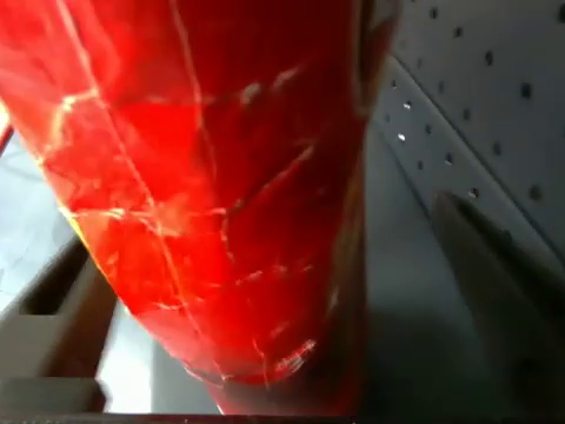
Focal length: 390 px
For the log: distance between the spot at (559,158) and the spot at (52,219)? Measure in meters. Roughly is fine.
0.26 meters

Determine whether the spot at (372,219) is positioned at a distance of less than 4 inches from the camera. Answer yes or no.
No

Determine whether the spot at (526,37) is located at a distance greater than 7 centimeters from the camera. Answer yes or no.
Yes

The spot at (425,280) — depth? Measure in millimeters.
198 millimeters

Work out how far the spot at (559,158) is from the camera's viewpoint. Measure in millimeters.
114 millimeters

